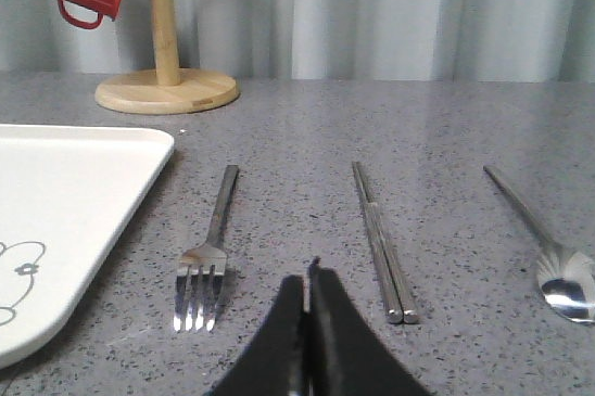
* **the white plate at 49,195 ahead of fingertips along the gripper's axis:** 0.23m
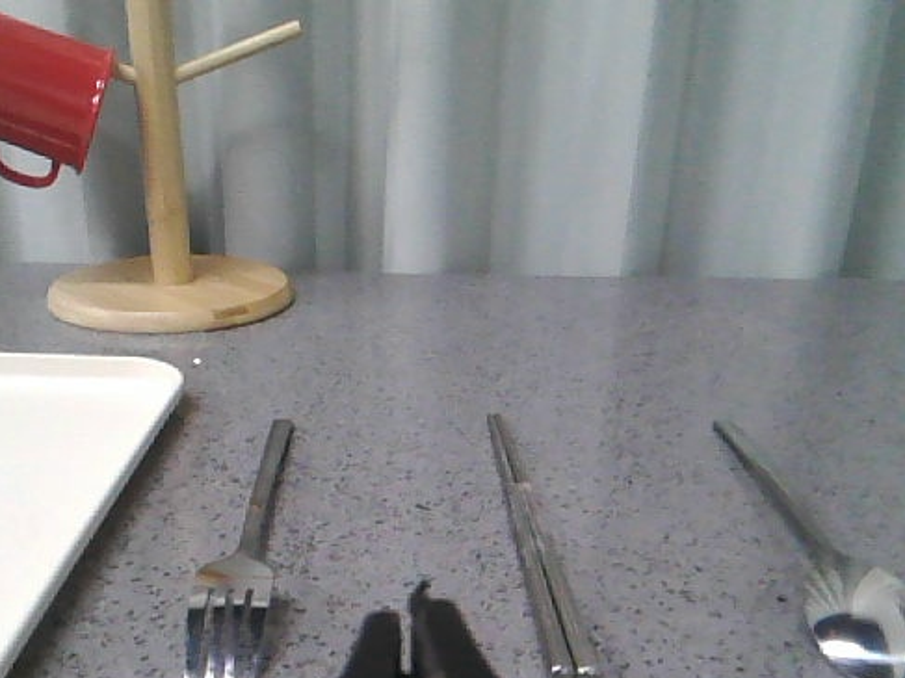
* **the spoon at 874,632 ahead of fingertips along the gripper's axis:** 0.14m
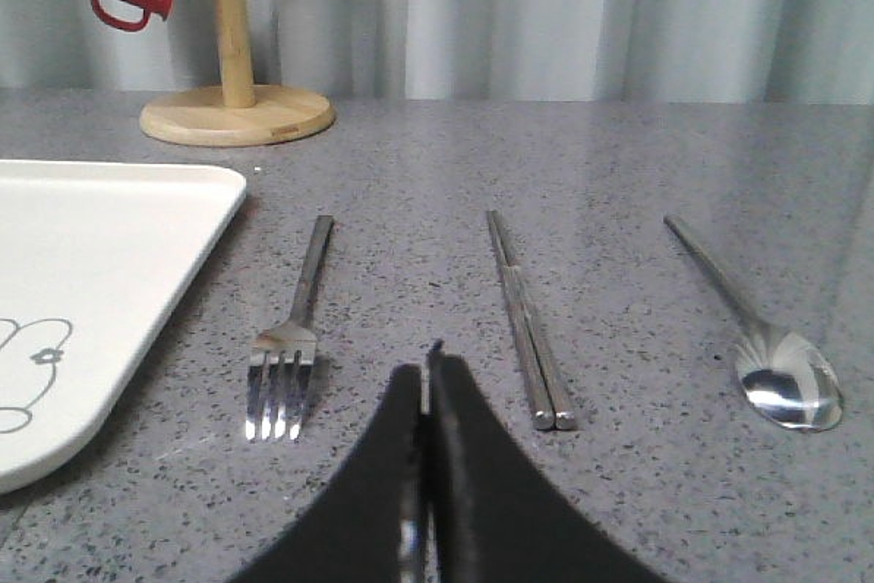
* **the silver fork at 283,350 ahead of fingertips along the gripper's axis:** 0.14m
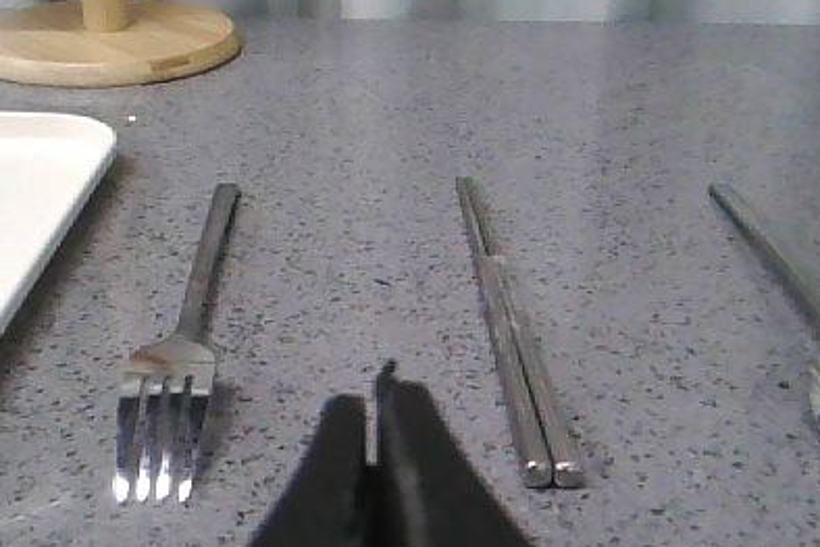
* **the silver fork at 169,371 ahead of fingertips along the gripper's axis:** 0.14m
